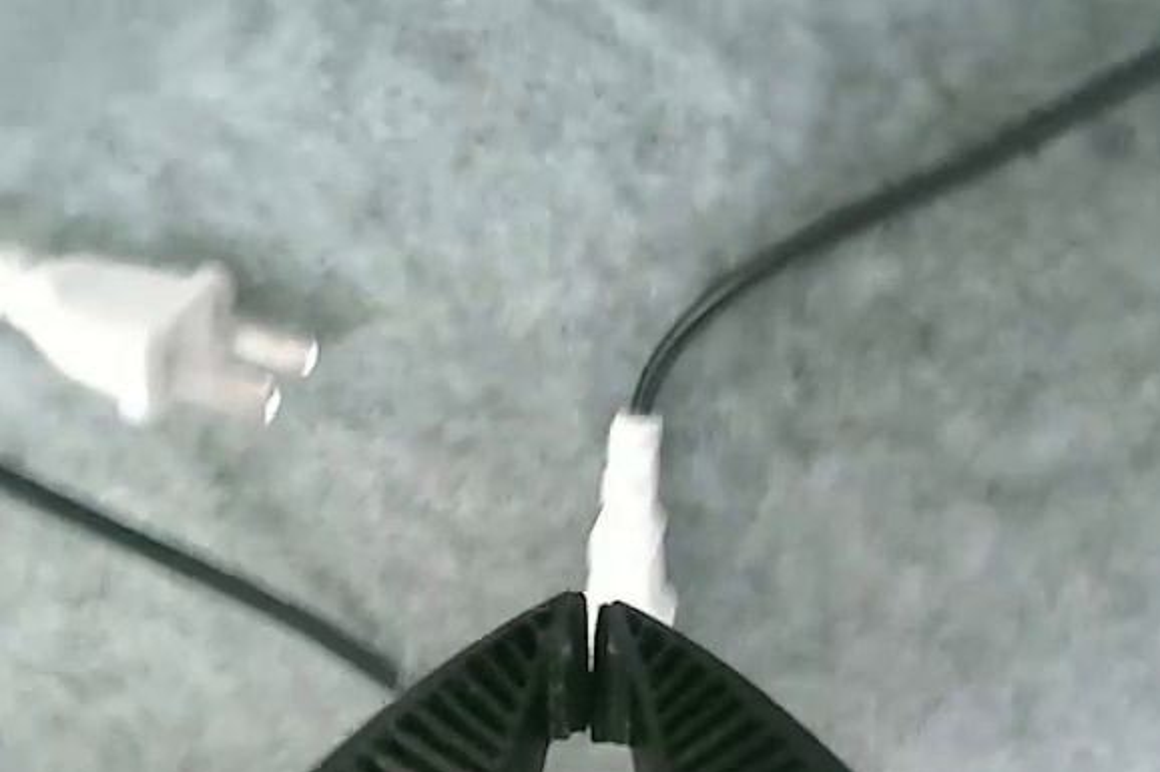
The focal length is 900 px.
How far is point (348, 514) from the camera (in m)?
0.157
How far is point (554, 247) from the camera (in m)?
0.131
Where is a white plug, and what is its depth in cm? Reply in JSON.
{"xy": [153, 339], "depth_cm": 13.5}
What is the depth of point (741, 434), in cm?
14.4
